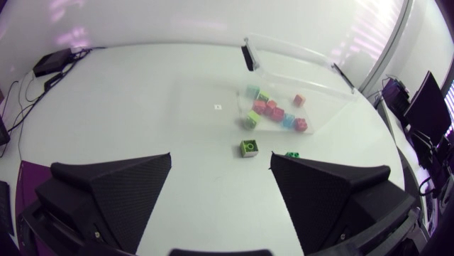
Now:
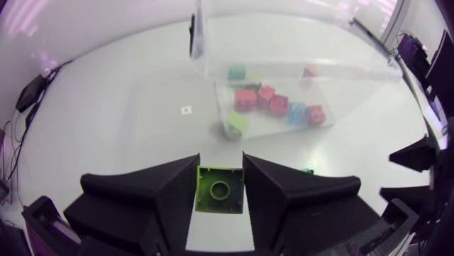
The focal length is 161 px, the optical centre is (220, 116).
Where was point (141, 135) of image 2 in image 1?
[184, 116]
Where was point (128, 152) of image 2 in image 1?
[172, 125]
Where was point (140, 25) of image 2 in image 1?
[177, 37]
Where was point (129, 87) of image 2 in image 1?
[172, 82]
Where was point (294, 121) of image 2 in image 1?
[288, 123]
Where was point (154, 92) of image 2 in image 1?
[194, 91]
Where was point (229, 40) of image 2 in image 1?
[247, 69]
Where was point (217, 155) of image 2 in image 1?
[238, 137]
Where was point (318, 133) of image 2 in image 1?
[302, 137]
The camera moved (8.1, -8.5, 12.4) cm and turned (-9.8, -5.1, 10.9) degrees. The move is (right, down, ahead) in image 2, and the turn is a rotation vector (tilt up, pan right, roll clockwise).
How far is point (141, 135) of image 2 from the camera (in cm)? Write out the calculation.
Match in image 1: (184, 116)
Lens distortion: too large to triangulate
Depth ≈ 25.8 cm
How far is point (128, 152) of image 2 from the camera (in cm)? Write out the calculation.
Match in image 1: (172, 125)
Lens distortion: too large to triangulate
Depth ≈ 24.1 cm
